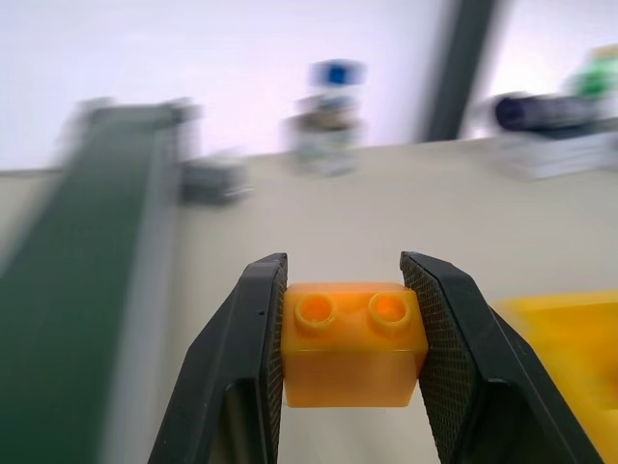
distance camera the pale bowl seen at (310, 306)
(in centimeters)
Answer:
I can't find the pale bowl in this picture.
Find any block and give the pixel.
Answer:
(351, 340)
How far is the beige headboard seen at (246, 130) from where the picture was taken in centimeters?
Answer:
I don't see any beige headboard in this image.
Who's farther from the camera here, the spot at pixel (394, 381) or the spot at pixel (307, 122)?
Answer:
The spot at pixel (307, 122)
